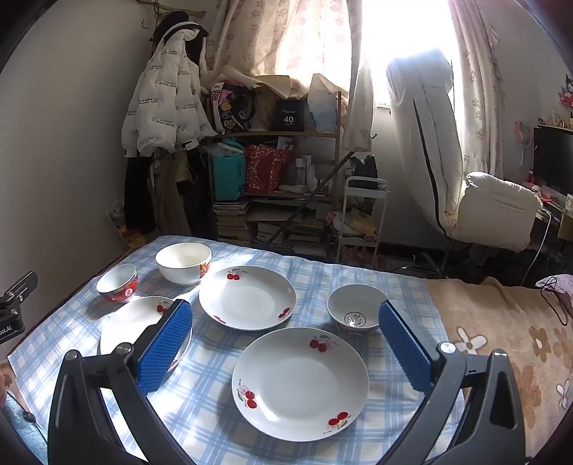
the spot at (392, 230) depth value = 1.374m
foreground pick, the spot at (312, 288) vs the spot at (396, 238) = the spot at (312, 288)
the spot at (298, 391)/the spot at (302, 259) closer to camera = the spot at (298, 391)
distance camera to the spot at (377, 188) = 0.880m
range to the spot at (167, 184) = 1.097m
